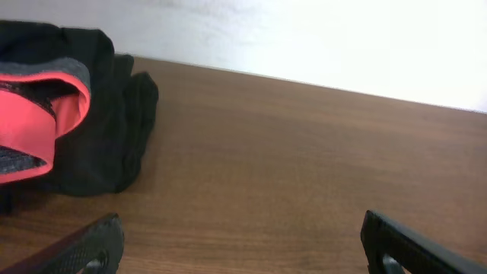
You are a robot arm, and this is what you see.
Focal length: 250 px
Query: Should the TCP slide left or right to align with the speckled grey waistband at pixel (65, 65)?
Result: left
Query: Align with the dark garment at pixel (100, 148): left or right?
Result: left
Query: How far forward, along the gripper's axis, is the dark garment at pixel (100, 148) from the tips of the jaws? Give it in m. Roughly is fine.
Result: approx. 0.16 m
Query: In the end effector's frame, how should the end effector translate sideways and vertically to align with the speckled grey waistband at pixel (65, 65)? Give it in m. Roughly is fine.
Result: left: 0.18 m, up: 0.03 m
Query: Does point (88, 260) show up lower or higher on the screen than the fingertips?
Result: lower
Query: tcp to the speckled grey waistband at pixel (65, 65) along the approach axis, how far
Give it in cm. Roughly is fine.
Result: approx. 18 cm
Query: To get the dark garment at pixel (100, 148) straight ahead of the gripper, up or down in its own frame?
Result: down
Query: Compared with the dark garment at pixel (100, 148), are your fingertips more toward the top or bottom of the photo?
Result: bottom
